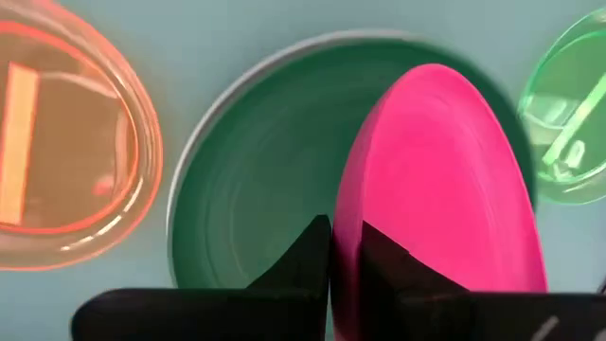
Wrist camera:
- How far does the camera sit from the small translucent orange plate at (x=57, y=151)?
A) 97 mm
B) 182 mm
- B) 182 mm
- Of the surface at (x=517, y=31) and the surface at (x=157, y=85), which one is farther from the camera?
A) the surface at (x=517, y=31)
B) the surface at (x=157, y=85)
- A) the surface at (x=517, y=31)
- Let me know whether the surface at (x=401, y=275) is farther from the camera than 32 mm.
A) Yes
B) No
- A) Yes
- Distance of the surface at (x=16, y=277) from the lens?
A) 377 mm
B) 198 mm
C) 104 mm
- B) 198 mm
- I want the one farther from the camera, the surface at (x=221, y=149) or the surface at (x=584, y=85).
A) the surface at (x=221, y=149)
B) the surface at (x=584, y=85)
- B) the surface at (x=584, y=85)
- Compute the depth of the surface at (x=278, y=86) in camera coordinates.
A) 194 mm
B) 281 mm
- A) 194 mm
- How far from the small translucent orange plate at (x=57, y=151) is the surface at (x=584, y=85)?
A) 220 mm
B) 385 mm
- B) 385 mm
